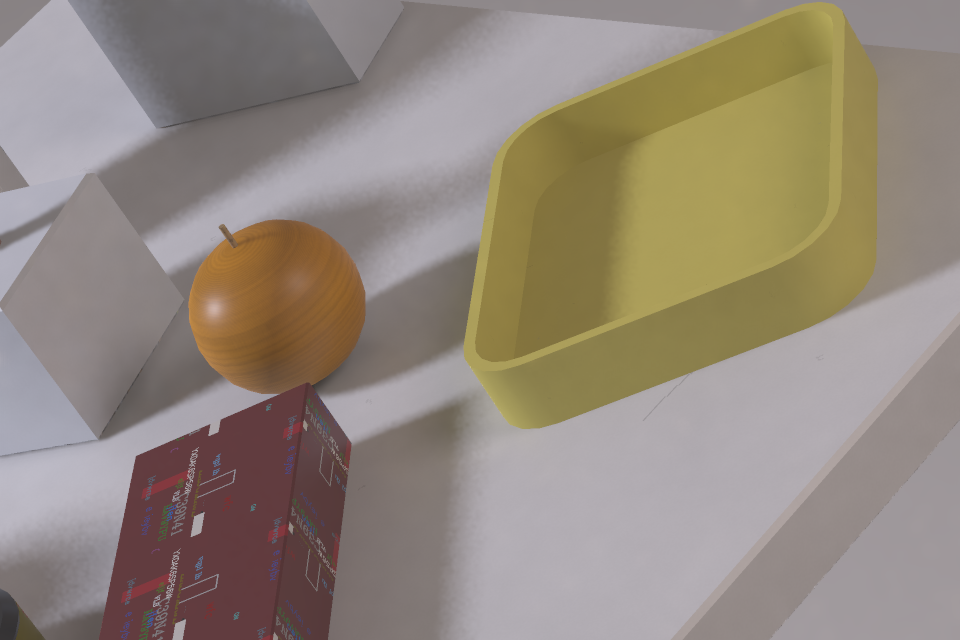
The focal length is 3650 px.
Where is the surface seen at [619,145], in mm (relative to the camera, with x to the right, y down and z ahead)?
(54, -67, 1409)

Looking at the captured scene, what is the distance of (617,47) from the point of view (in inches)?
58.30

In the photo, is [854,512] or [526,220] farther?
[526,220]

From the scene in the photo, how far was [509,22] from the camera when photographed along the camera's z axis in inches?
60.95

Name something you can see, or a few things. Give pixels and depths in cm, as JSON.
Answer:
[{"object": "tray", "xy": [677, 218], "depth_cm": 134.6}]

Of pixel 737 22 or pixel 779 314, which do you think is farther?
pixel 737 22

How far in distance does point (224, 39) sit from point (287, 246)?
0.800 feet

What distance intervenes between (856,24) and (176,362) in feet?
4.670

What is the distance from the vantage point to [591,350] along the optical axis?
1265mm

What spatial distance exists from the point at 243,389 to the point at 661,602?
0.973ft

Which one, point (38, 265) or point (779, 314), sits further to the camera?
point (38, 265)

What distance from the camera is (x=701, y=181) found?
1358 mm

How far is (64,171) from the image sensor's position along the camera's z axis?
1661 mm

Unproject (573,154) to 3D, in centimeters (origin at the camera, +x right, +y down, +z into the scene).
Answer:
(3.6, -6.4, 141.3)

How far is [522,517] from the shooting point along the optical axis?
4.104ft

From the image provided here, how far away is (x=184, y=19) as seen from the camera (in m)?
1.587

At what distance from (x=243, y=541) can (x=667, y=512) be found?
155 mm

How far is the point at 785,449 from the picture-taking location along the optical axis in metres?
1.202
